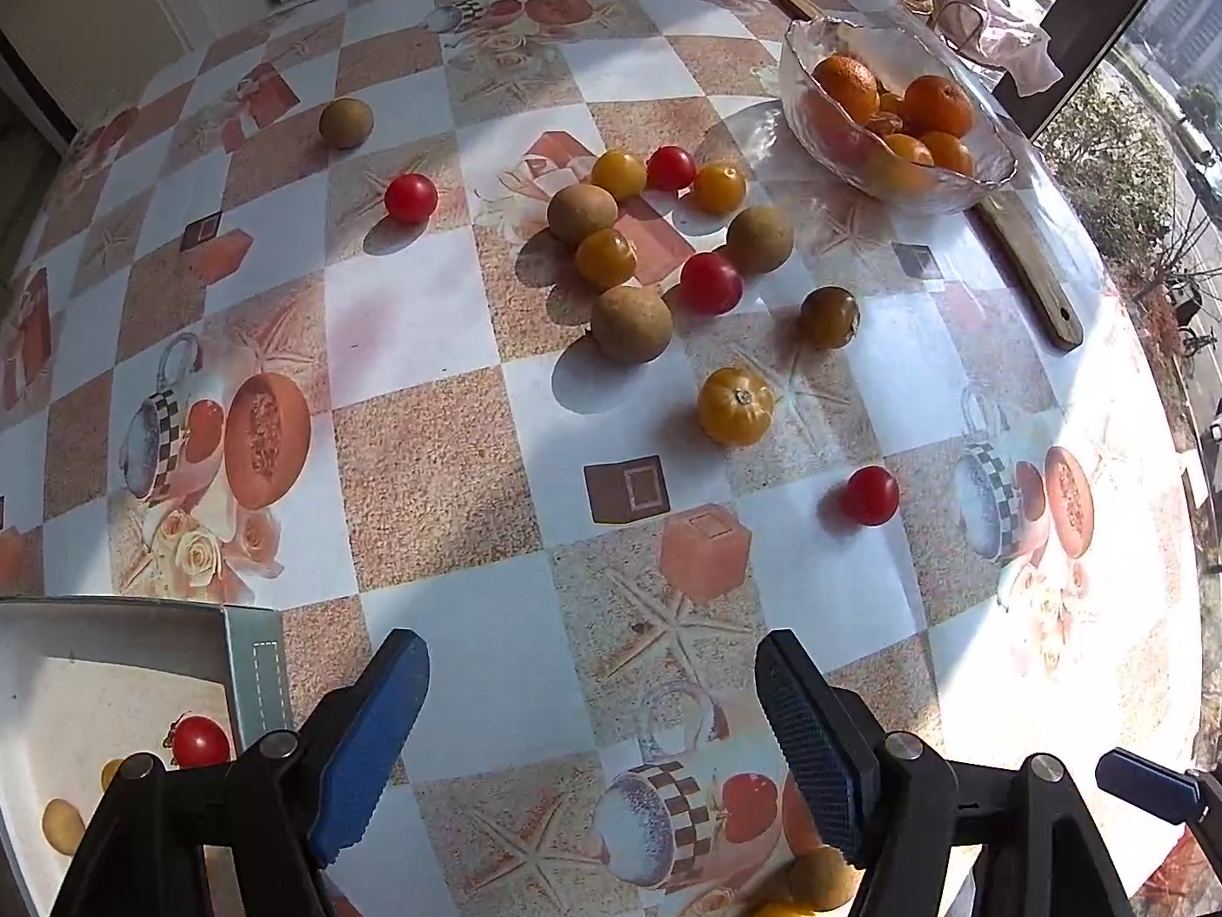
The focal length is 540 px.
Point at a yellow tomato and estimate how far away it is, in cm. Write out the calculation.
Position in the image: (733, 400)
Opposite edges: (725, 444), (745, 369)
Size in pixels = √((745 − 725)² + (444 − 369)²) = 78 px
Actual size ≈ 2.4 cm
Distance = focal length × actual size / size in pixels = 540 × 2.4 / 78 = 16.6 cm
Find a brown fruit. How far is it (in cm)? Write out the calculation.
Position in the image: (631, 322)
Opposite edges: (590, 324), (671, 324)
Size in pixels = 671 − 590 = 81 px
Actual size ≈ 2.6 cm
Distance = focal length × actual size / size in pixels = 540 × 2.6 / 81 = 17.3 cm
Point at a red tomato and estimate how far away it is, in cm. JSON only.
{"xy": [709, 283], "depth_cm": 17.2}
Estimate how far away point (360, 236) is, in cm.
19.1
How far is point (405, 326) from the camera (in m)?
0.18
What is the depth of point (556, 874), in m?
0.15
